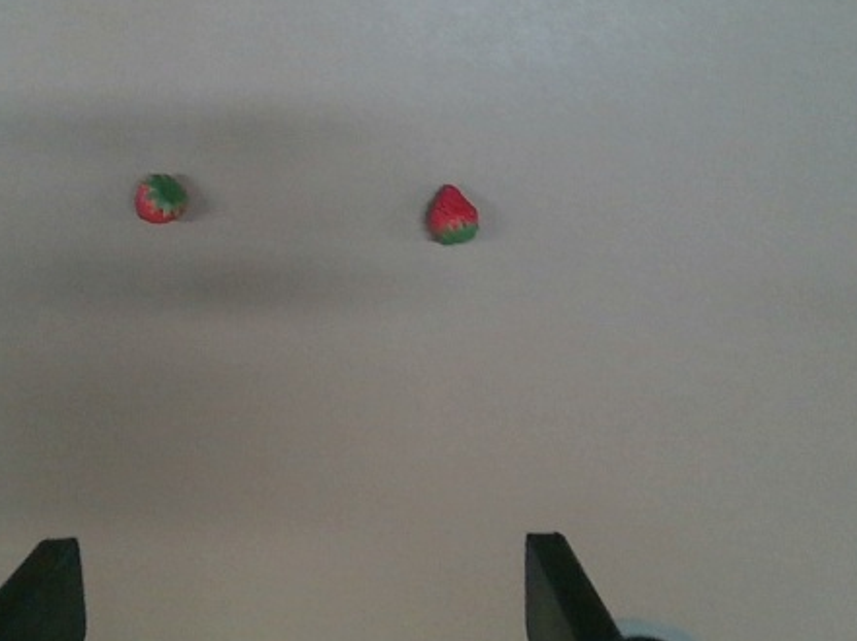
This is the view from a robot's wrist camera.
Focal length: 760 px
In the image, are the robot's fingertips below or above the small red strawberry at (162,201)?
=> Below.
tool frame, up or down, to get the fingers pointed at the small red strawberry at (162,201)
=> Up.
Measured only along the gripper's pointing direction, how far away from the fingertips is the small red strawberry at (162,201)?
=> About 0.337 m.
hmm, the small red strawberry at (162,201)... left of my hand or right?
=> Left.
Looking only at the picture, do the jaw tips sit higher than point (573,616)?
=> Yes.
